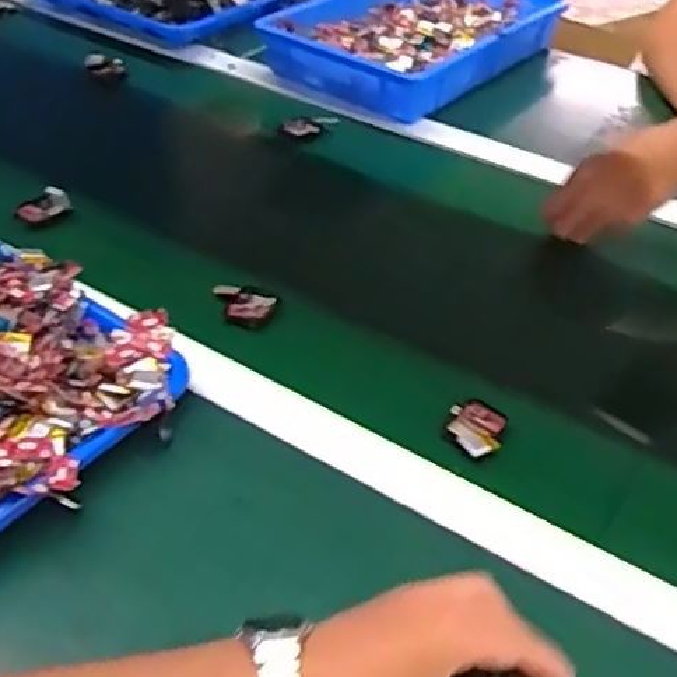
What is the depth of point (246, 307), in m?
0.72
